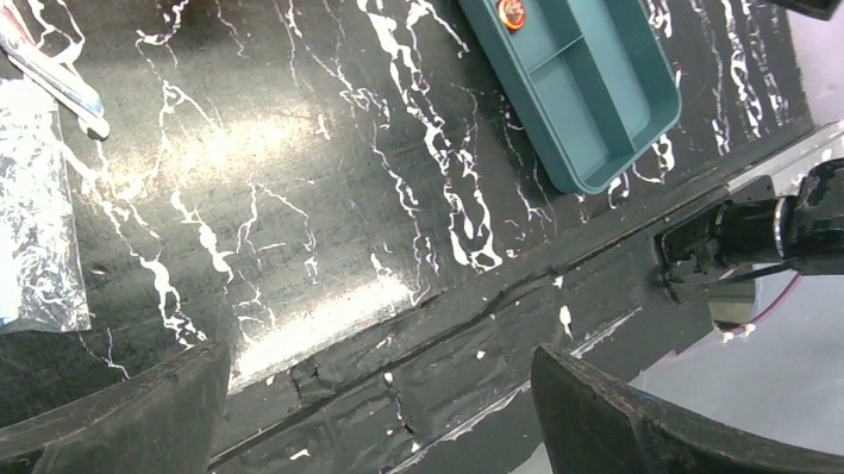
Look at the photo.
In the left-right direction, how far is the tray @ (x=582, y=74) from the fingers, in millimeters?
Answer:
164 right
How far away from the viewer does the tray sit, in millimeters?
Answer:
419
